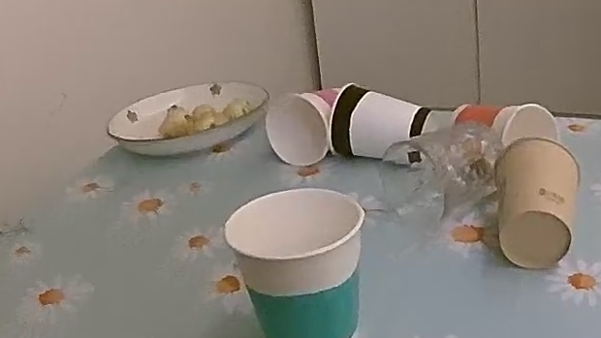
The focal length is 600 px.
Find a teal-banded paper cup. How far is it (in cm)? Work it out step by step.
Pixel: (292, 303)
Edge pixels: (244, 279), (358, 285)
Apparent size = sqrt((358 - 244)^2 + (285 - 279)^2) = 114 px
True size ≈ 6.1 cm
Distance = focal length * true size / apparent size = 600 * 6.1 / 114 = 32.1 cm
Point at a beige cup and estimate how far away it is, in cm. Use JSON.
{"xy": [540, 172], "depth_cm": 40.7}
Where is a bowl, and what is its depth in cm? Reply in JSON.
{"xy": [146, 115], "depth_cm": 76.5}
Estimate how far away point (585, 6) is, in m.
1.501
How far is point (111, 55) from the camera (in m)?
1.066
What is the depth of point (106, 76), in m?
1.060
